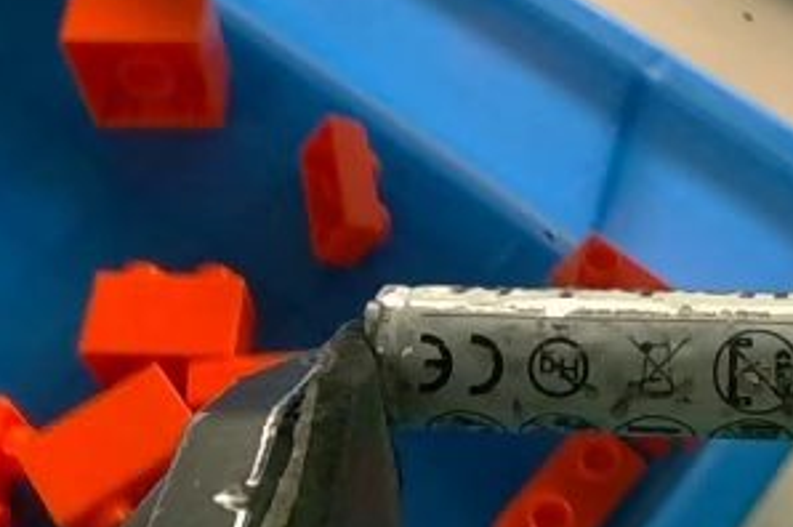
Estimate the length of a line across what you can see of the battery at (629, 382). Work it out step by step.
Real size: about 1.3 cm
Endpoints: (628, 434), (631, 292)
Size in pixels = sqrt((631 - 628)^2 + (434 - 292)^2) = 142 px
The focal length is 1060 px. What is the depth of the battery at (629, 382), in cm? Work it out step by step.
Distance = focal length * real size / size in pixels = 1060 * 1.3 / 142 = 9.7 cm
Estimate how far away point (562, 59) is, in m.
0.20
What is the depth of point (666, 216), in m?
0.20
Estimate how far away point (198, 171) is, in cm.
23.5
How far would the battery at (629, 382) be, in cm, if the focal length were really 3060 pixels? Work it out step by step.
Distance = focal length * real size / size in pixels = 3060 * 1.3 / 142 = 28.0 cm
